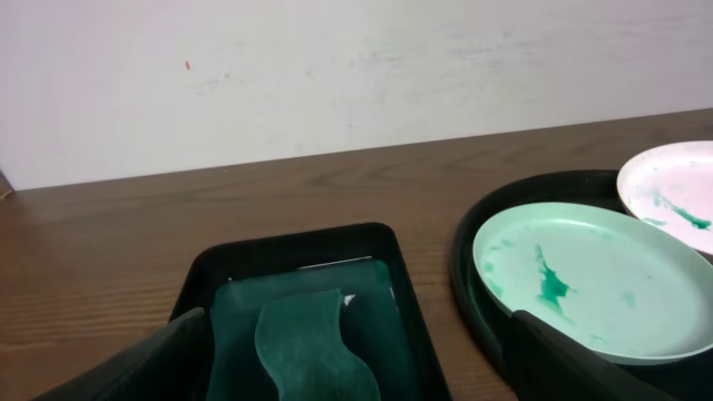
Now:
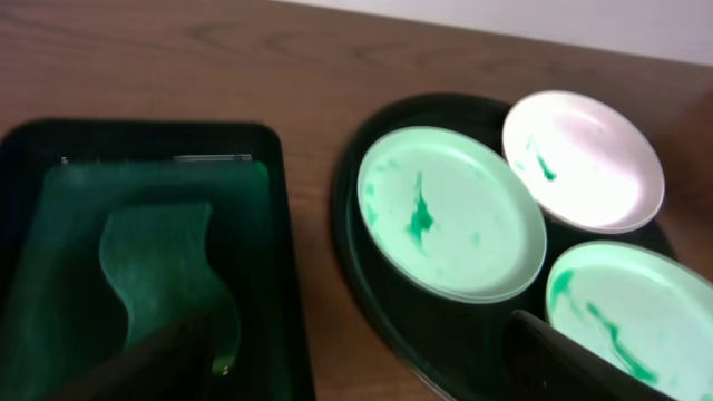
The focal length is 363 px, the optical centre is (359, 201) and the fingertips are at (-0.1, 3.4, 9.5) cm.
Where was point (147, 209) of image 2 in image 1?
[290, 298]
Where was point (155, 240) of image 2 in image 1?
[297, 322]
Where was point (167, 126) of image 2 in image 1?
[303, 237]
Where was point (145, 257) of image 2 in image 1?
[290, 338]
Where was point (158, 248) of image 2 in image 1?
[301, 329]
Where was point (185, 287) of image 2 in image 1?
[325, 358]
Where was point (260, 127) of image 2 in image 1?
[375, 224]
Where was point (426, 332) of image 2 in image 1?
out of view
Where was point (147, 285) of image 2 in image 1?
[293, 363]
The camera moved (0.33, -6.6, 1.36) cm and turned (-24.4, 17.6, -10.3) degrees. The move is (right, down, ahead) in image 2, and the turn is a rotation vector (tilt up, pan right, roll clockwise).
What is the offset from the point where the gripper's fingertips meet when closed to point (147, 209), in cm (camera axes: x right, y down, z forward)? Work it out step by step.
Match in image 1: (290, 298)
Lens distortion: small
Without the rotation = (290, 298) rotated by (24.4, -17.6, 10.3) degrees = (160, 116)
Shift in y = 116 − 209 = -93 px
Pixels from centre = 116 − 201 = -85 px
Depth = (focal length × move down − pixels from centre × move ahead) ÷ shift = (363 × (-6.6) − (-85) × 1.36) ÷ (-93) = (-2395.8 − (-115.6)) ÷ (-93) = -2280.2 ÷ (-93) = 24.5 cm
Right of the camera ≈ -14.5 cm
Down from the camera ≈ 0.6 cm
Offset = (right, down, depth) − fingertips = (-14.5, 0.6, 24.5) − (-0.1, 3.4, 9.5) = (-14.4, -2.8, 15.0) cm
Would closing now pinch that exact spot? no
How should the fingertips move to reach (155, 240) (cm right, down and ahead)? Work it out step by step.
Match in image 1: (297, 322)
Lens distortion: small
Without the rotation = (297, 322) rotated by (24.4, -17.6, 10.3) degrees = (168, 142)
Shift in y = 142 − 240 = -98 px
Pixels from centre = 142 − 201 = -59 px
Depth = (focal length × move down − pixels from centre × move ahead) ÷ shift = (363 × (-6.6) − (-59) × 1.36) ÷ (-98) = (-2395.8 − (-80.24)) ÷ (-98) = -2315.56 ÷ (-98) = 23.6 cm
Right of the camera ≈ -13.4 cm
Down from the camera ≈ 2.5 cm
Offset = (right, down, depth) − fingertips = (-13.4, 2.5, 23.6) − (-0.1, 3.4, 9.5) = (-13.3, -0.9, 14.1) cm
Would closing now pinch that exact spot? no
